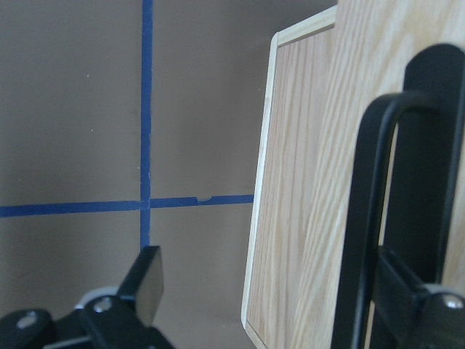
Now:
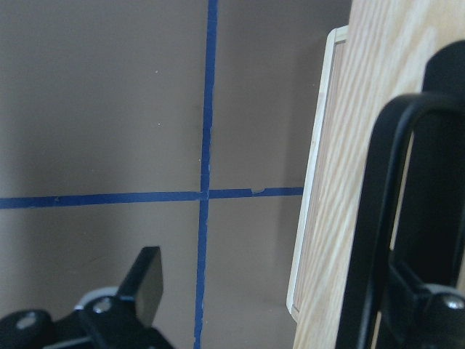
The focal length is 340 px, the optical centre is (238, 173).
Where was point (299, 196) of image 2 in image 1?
[247, 204]
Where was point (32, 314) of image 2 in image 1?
on the gripper
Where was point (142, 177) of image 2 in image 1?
[75, 185]
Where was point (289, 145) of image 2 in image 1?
[236, 152]
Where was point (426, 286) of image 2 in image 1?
on the gripper
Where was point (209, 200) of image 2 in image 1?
[151, 209]
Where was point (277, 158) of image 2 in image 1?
[224, 165]
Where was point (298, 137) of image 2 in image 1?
[245, 143]
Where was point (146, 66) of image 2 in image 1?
[76, 70]
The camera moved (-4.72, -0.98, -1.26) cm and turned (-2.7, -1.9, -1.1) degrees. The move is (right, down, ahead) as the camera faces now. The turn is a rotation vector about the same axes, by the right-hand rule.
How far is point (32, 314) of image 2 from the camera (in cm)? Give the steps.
In image 1: it moves with the camera, so can't triangulate
Depth ≈ 9.6 cm
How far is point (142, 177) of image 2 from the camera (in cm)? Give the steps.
In image 1: (75, 185)
Lens distortion: small
Corrected for the turn = (75, 185) rotated by (2.7, 1.9, 1.1) degrees = (89, 166)
Disparity in x = 89 − 142 = -53 px
Pixels from centre = 89 − 238 = -149 px
Depth = (focal length × move right − pixels from centre × move ahead) ÷ disparity = (340 × (-4.72) − (-149) × (-1.26)) ÷ (-53) = (-1604.8 − 187.74) ÷ (-53) = -1792.54 ÷ (-53) = 33.8 cm
